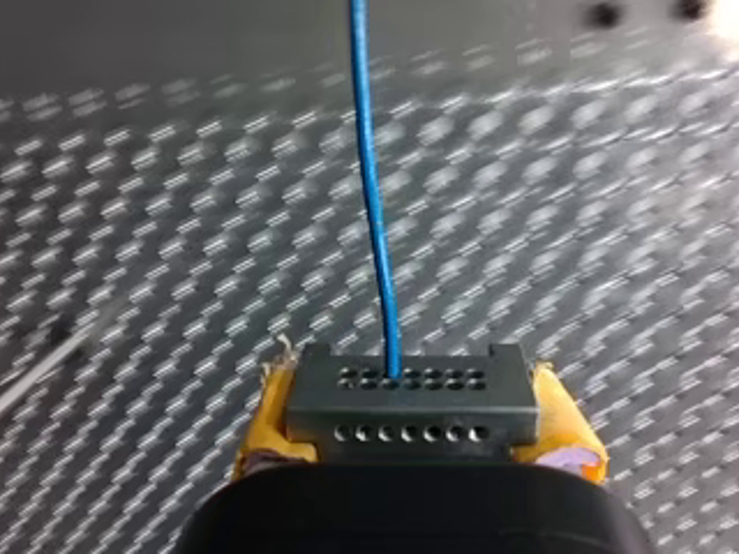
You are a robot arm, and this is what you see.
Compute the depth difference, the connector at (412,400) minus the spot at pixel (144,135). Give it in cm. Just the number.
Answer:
-18.2
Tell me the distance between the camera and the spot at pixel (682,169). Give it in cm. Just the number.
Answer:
27.2
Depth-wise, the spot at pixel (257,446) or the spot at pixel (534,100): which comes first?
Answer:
spot at pixel (257,446)
